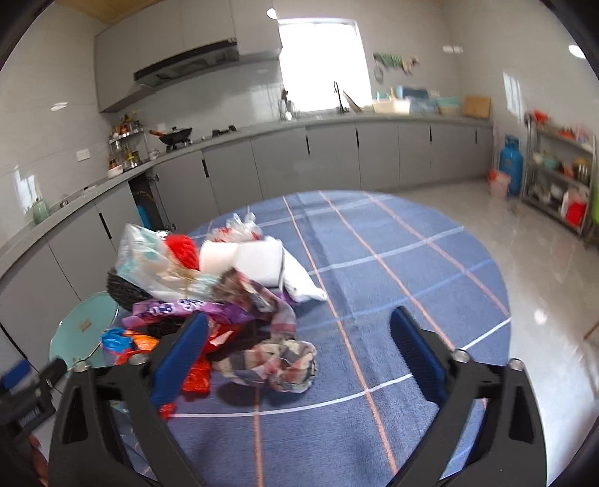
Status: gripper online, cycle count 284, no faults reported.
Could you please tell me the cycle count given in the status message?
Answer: 284 cycles
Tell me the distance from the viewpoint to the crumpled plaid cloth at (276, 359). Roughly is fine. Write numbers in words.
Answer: seven inches
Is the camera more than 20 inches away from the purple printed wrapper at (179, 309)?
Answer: no
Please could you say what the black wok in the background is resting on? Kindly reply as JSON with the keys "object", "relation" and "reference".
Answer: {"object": "black wok", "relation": "on", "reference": "stove"}
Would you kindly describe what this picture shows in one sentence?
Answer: A gripper is held over a table with a checked cloth and a pile of bags, wrappers and fabric, in a kitchen with grey cabinets along the walls.
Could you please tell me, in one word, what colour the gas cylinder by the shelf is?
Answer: Blue
